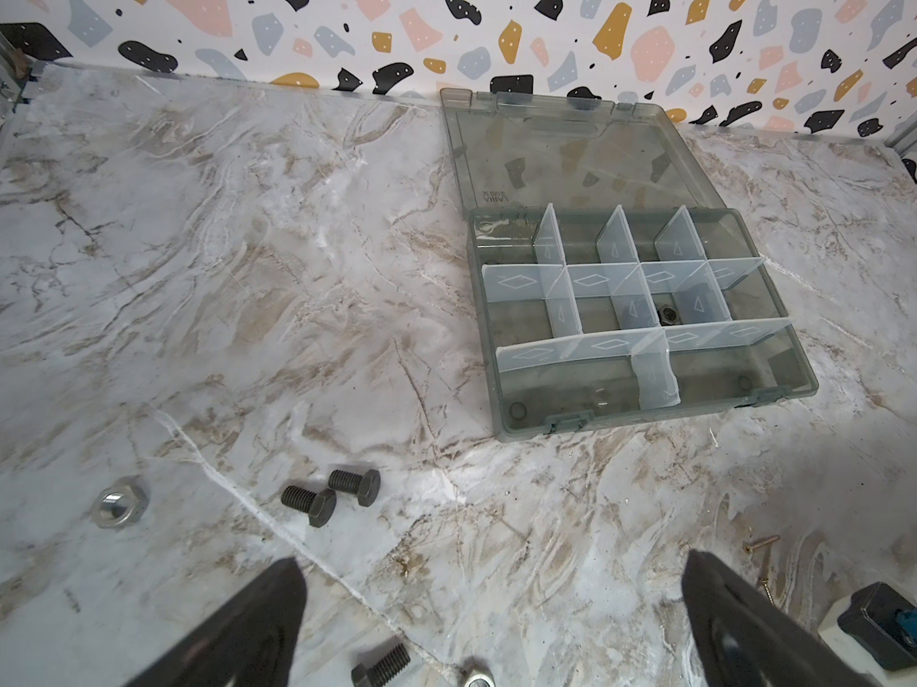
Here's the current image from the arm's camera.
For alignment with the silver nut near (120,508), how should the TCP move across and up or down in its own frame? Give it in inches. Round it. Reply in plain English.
The in-plane displacement from the gripper axis to the silver nut near (120,508) amounts to 10in left and 4in down.
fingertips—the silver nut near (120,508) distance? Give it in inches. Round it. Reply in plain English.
The silver nut near (120,508) lies roughly 12in from the fingertips.
